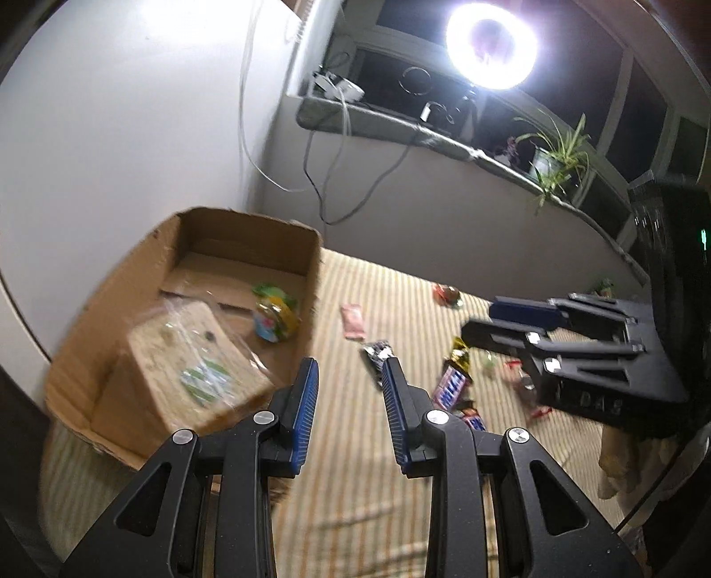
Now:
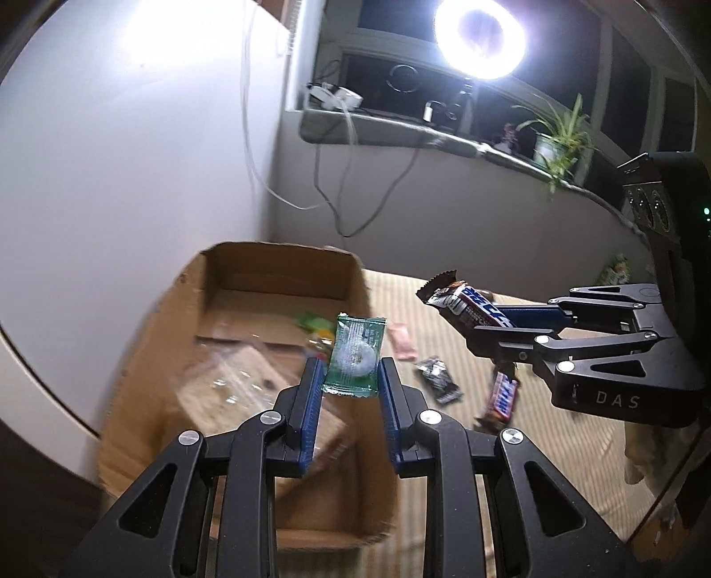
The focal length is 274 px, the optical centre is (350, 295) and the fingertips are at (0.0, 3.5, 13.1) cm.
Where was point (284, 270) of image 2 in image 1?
[251, 240]
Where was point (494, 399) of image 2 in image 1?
[438, 391]
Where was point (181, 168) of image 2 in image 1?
[171, 134]
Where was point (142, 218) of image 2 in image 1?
[127, 174]
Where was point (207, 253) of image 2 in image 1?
[182, 215]
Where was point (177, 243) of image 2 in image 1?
[158, 203]
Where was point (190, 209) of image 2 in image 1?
[174, 173]
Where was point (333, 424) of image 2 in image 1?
[259, 381]
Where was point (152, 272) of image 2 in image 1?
[129, 225]
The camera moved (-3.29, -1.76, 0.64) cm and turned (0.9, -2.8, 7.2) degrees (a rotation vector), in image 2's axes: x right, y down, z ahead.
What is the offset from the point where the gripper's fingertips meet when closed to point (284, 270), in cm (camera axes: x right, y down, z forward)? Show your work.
Match in image 1: (251, 240)
Lens distortion: too large to triangulate
Depth by eye ≈ 29.2 cm
Right of the camera ≈ -7.2 cm
Down from the camera ≈ -2.8 cm
From the fingertips = (right, down, depth) - fingertips = (-7.2, -2.8, 29.2) - (0.0, 3.5, 13.1) = (-7.2, -6.3, 16.1) cm
Between the fingers? no
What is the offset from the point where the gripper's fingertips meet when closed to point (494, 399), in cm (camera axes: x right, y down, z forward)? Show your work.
Match in image 1: (438, 391)
Lens distortion: too large to triangulate
Depth by eye ≈ 21.5 cm
Right of the camera ≈ 13.3 cm
Down from the camera ≈ 9.6 cm
From the fingertips = (right, down, depth) - fingertips = (13.3, 9.6, 21.5) - (0.0, 3.5, 13.1) = (13.3, 6.1, 8.4) cm
Between the fingers? no
